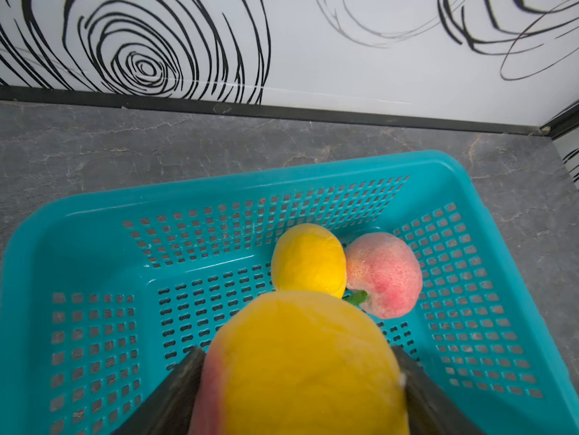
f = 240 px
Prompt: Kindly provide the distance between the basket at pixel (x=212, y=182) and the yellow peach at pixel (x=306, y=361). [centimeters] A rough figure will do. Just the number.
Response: 14

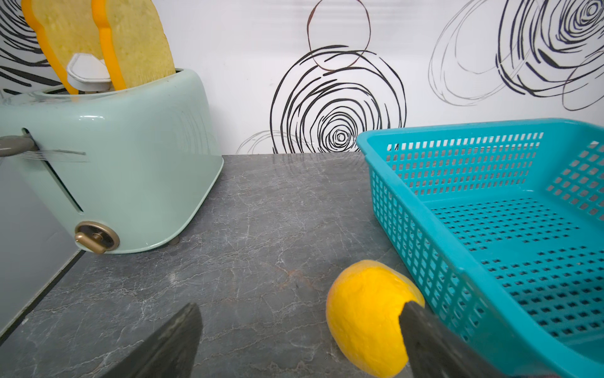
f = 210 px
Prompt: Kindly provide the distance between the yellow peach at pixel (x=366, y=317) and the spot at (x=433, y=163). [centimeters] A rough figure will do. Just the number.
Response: 25

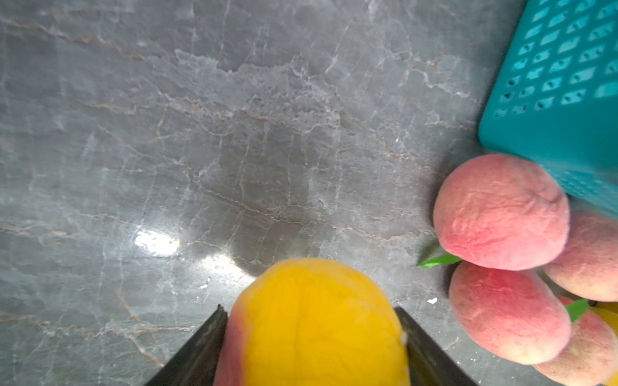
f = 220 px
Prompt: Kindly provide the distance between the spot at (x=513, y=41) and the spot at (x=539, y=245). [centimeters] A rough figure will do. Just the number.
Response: 14

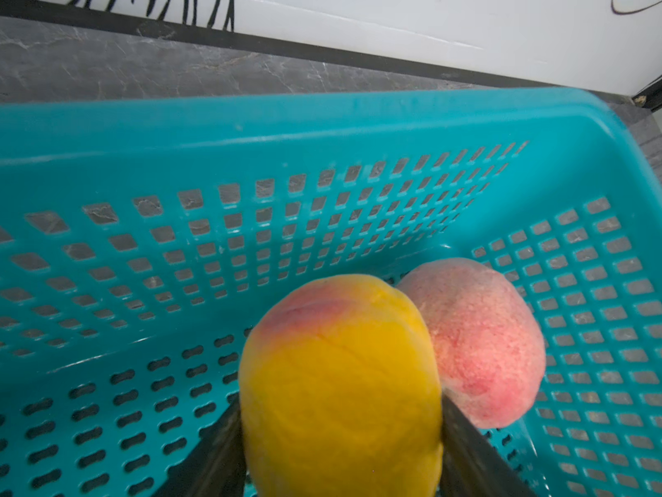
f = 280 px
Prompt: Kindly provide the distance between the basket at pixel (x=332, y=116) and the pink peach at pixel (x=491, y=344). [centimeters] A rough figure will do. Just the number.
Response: 11

